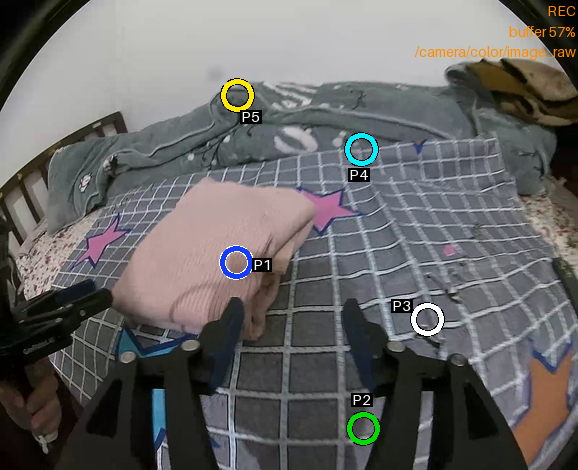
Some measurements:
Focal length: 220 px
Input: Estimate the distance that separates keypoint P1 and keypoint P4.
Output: 14.5 in
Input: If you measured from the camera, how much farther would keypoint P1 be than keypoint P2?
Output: 2.6 in
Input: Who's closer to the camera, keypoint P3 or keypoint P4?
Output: keypoint P3
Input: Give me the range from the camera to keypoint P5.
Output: 16.8 in
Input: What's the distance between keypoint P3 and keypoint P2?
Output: 4.1 in
